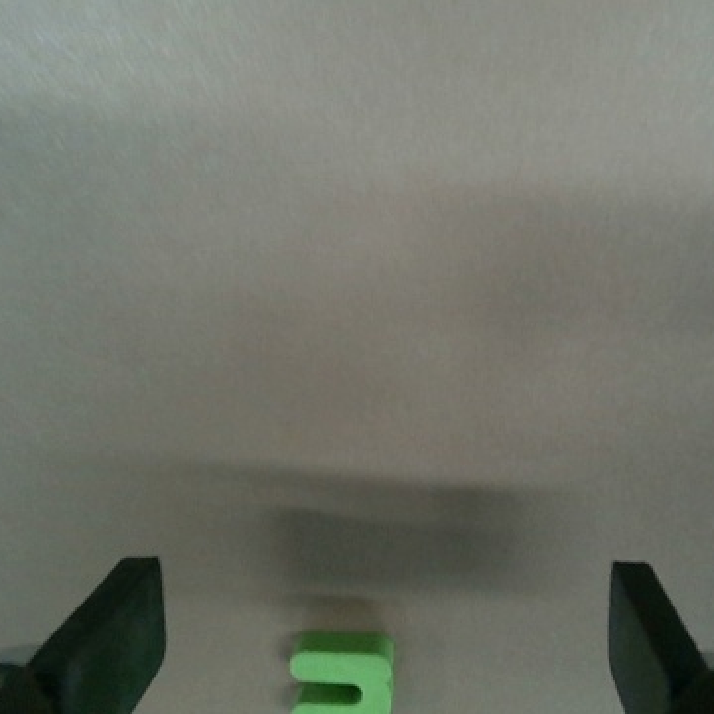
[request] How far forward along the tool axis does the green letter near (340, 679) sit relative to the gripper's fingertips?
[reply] Roughly 0.013 metres.
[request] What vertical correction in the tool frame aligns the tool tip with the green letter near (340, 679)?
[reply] Down 0.025 metres.
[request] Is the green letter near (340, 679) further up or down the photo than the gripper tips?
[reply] Down.
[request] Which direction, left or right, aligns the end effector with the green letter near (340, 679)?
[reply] Left.
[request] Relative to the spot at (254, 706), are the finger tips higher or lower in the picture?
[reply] Higher.
